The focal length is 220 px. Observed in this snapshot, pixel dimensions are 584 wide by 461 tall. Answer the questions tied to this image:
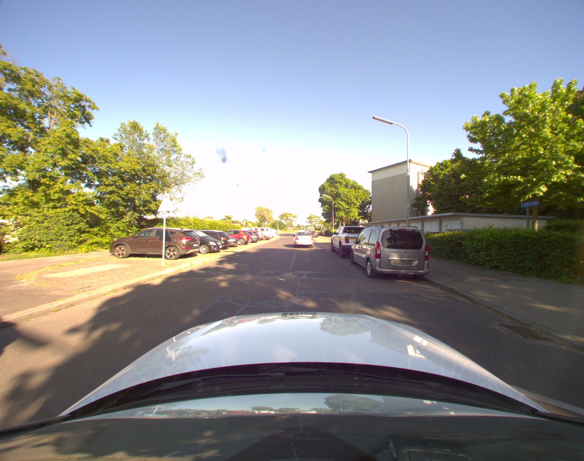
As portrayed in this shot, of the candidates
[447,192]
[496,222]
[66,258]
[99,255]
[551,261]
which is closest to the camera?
[551,261]

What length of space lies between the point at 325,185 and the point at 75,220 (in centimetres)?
4126

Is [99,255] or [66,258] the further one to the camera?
[99,255]

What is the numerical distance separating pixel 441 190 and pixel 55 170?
41.0m

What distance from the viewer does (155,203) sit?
16.3 metres

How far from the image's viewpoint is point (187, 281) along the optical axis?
6.81 meters

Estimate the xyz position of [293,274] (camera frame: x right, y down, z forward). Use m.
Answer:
(-0.10, 1.58, 7.70)

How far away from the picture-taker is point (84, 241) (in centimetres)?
1292

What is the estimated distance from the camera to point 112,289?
18.6 feet

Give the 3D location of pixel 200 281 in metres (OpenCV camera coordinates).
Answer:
(-2.89, 1.58, 6.64)

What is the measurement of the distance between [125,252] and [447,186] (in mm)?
38411

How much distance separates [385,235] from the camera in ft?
21.8

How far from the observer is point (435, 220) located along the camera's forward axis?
2013 cm

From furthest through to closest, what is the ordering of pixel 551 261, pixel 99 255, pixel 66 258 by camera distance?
pixel 99 255 → pixel 66 258 → pixel 551 261

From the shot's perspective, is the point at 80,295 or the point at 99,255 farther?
the point at 99,255

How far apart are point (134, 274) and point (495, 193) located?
52.2ft

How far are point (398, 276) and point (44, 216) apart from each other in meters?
16.7

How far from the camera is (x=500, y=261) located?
7676 millimetres

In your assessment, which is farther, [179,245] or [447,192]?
[447,192]

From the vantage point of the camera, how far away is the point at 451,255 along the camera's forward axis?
10292mm

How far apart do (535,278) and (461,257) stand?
3409mm

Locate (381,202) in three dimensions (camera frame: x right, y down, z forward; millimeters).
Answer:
(20956, -6356, 53582)

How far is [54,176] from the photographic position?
11.4 m
